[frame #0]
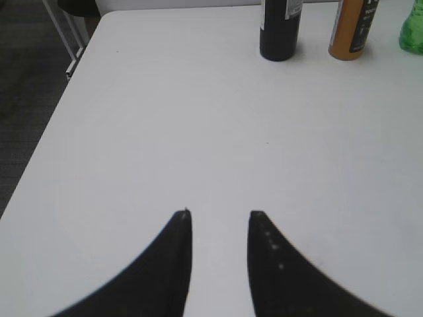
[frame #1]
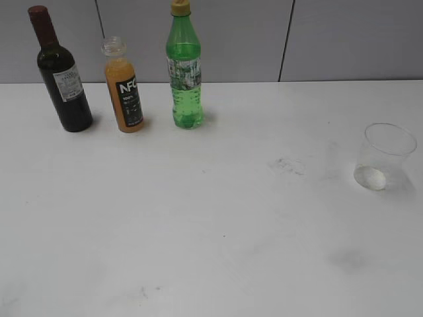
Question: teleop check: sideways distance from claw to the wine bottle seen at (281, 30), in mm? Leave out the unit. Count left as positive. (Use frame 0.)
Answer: -97

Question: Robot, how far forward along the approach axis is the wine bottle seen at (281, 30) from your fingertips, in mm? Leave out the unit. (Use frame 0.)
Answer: 416

